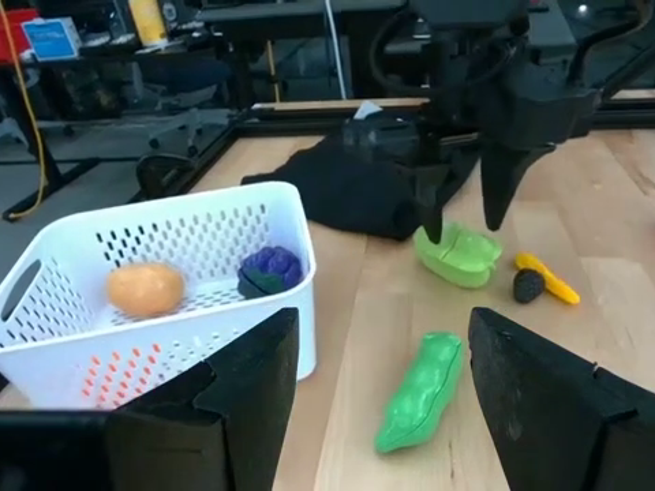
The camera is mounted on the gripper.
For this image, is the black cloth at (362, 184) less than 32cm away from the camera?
no
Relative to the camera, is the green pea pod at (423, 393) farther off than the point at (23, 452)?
yes
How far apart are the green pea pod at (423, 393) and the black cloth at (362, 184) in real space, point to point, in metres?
0.289m
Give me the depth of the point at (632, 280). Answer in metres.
0.342m
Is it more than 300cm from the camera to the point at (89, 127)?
yes
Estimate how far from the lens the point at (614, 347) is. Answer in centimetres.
29.1cm
